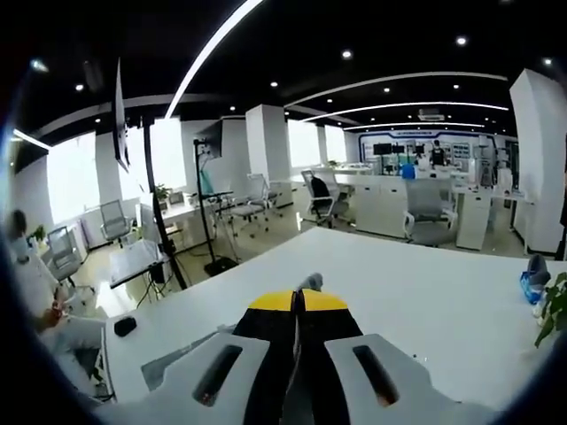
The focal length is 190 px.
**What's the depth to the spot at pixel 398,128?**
The camera depth at the spot at pixel 398,128 is 506 cm.

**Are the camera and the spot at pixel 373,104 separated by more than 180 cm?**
yep

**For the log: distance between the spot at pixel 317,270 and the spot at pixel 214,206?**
The actual distance between the spot at pixel 317,270 and the spot at pixel 214,206 is close to 180 cm.

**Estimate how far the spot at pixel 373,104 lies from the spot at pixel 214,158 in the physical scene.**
The direct distance between the spot at pixel 214,158 and the spot at pixel 373,104 works out to 466 cm.

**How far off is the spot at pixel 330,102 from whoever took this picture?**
The spot at pixel 330,102 lies at roughly 460 cm from the camera.

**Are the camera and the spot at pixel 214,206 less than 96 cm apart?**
nope

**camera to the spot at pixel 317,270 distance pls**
The spot at pixel 317,270 is at a depth of 67 cm.

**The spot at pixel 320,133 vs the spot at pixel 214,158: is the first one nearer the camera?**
nope

